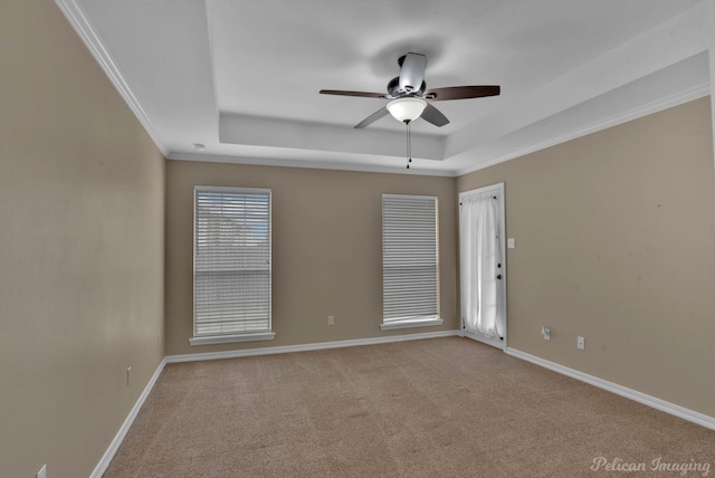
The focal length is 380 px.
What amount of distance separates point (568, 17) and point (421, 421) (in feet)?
9.71

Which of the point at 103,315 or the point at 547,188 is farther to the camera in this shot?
the point at 547,188

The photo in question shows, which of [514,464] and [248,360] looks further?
[248,360]

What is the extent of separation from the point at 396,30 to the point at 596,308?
310 cm

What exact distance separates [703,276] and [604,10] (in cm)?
206

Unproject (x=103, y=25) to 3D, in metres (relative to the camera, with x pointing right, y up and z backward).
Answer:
(-1.33, 1.12, -2.01)

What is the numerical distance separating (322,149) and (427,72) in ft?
5.55

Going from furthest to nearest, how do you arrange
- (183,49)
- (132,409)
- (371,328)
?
(371,328) → (132,409) → (183,49)

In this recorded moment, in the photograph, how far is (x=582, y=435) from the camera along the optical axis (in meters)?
2.69

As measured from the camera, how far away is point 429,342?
17.6 ft

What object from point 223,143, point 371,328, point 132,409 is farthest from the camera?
point 371,328

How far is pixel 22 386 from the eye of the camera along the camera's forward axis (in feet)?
4.83

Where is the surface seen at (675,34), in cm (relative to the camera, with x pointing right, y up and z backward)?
(197, 127, -238)

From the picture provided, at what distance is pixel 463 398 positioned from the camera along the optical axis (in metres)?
3.36

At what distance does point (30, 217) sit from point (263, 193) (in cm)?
342

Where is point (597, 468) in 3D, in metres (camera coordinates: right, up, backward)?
(1.44, -1.38, -2.29)

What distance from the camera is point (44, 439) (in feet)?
5.33

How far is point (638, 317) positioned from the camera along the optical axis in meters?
3.29

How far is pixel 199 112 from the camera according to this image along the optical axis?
327 centimetres

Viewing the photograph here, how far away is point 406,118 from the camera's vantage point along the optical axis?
296 centimetres

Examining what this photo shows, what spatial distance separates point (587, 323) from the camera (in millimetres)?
3752

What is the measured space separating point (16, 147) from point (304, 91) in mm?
2502

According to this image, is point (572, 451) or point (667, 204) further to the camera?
point (667, 204)
